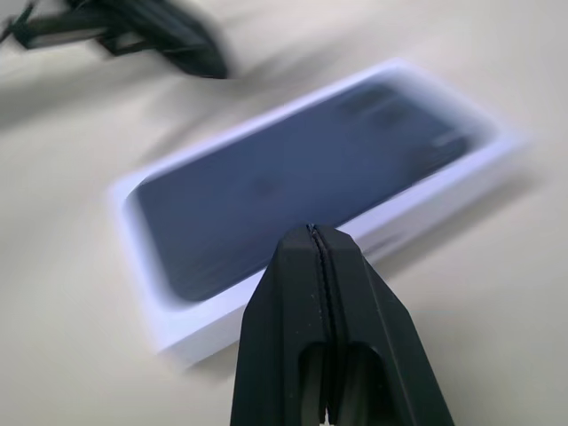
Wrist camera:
- the spot at pixel (493,232) camera range: 15.7 centimetres
- the spot at pixel (140,205) camera range: 16.1 centimetres
- viewer distance to the spot at pixel (398,327): 6.2 centimetres
- the spot at pixel (140,205) ↔ the spot at pixel (302,293) distance: 11.8 centimetres
- the spot at pixel (302,293) or the spot at pixel (184,380) in front: the spot at pixel (302,293)
